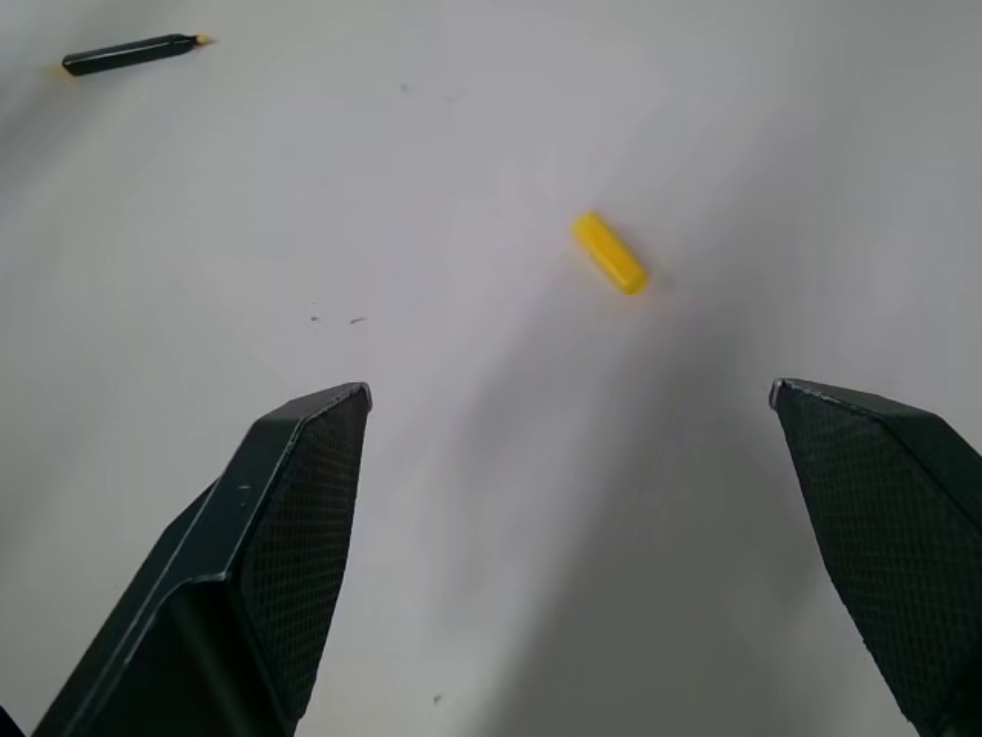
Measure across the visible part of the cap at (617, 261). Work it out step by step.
Physical size ≈ 3.5 cm
Edge pixels: (578, 218), (642, 289)
Apparent size = sqrt((642 - 578)^2 + (289 - 218)^2) = 96 px
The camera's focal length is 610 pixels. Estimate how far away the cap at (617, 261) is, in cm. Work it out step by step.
Depth = focal length * physical size / apparent size = 610 * 3.5 / 96 = 22.2 cm
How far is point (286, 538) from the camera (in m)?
0.068
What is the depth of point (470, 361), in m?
0.208
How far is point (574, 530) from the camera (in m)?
0.174
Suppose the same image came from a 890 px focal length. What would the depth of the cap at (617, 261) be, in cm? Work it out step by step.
Depth = focal length * physical size / apparent size = 890 * 3.5 / 96 = 32.4 cm
